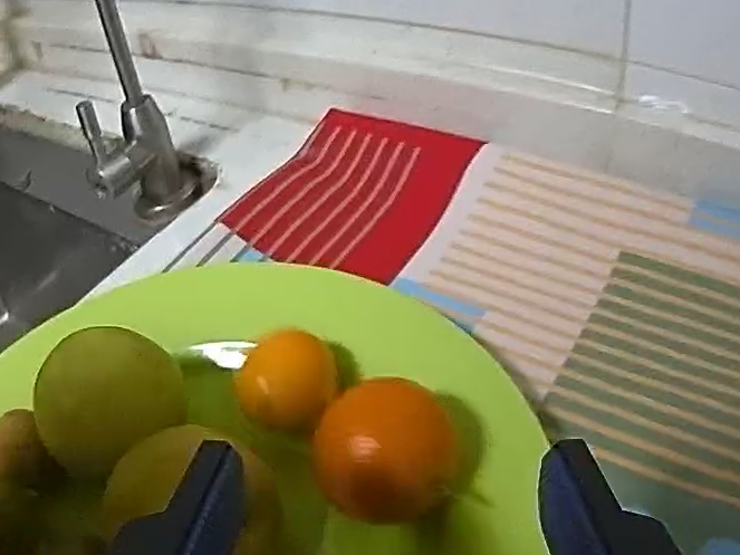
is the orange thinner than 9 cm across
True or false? True.
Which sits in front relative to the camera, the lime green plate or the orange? The orange.
